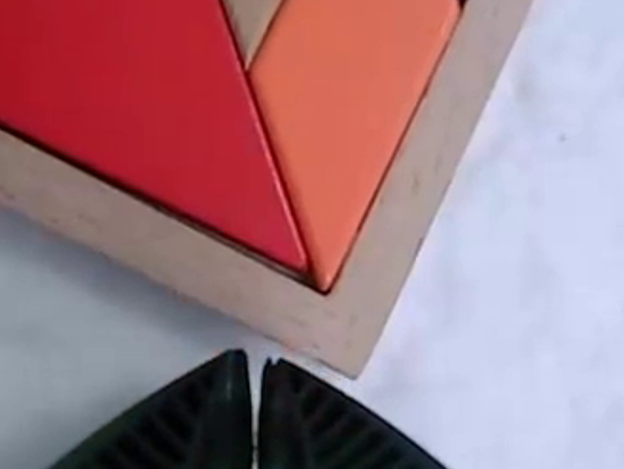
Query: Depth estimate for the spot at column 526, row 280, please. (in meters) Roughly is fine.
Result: It's roughly 0.14 meters from the lens.
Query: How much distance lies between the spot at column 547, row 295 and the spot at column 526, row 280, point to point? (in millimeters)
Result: ~4 millimeters
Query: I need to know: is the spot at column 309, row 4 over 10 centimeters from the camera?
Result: Yes.
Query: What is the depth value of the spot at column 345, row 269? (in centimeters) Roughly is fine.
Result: I'd say 13 centimeters.
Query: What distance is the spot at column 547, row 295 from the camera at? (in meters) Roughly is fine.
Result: It's 0.14 meters away.
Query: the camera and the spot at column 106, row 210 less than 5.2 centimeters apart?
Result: No.
